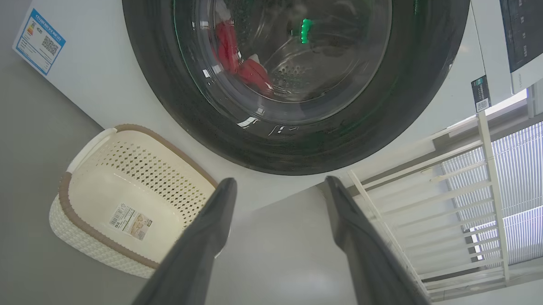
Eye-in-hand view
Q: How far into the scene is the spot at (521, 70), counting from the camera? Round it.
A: The depth is 33 centimeters.
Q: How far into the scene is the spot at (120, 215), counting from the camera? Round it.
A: The depth is 46 centimeters.
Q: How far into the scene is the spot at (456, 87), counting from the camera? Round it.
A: The depth is 35 centimeters.
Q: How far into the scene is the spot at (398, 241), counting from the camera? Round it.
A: The depth is 193 centimeters.
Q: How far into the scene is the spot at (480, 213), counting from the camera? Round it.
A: The depth is 162 centimeters.
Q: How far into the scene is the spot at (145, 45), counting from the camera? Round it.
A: The depth is 34 centimeters.
